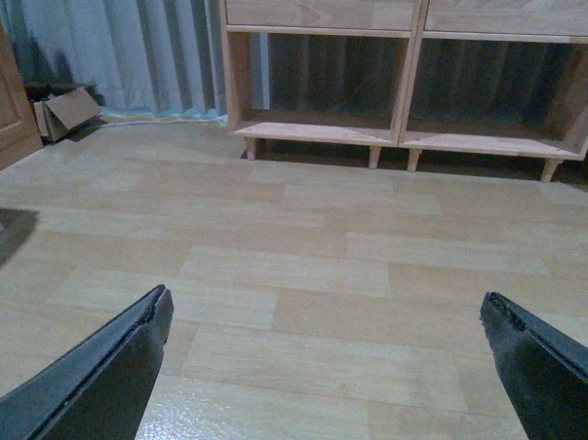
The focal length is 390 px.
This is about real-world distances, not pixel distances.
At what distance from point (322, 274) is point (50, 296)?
0.596 metres

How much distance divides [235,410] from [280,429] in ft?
0.259

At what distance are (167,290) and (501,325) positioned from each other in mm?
82

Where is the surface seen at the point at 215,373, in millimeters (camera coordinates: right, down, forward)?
(-138, 267, 673)

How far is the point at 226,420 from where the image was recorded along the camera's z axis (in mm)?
600

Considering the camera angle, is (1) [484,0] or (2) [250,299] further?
(1) [484,0]

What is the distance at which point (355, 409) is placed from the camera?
2.034ft

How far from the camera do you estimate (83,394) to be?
6.5 centimetres

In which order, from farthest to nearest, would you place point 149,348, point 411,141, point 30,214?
point 411,141
point 30,214
point 149,348

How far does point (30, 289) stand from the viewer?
84.3 centimetres

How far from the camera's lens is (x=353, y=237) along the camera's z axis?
40.46 inches

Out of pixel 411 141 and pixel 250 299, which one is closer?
pixel 250 299

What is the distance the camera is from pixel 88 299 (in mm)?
822

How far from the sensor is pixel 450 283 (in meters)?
0.885

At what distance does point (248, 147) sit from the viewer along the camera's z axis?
1418 mm

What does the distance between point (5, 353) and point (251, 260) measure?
20.03 inches

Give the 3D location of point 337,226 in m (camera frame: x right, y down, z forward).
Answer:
(0.120, 0.017, 1.065)

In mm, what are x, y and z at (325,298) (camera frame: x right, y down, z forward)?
(67, 169, 839)

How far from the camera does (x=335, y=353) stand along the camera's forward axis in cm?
71.5

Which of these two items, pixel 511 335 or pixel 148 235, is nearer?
pixel 511 335

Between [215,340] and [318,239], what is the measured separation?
0.390 metres

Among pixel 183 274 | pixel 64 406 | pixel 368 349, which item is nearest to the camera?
pixel 64 406

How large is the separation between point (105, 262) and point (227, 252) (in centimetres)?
29.2
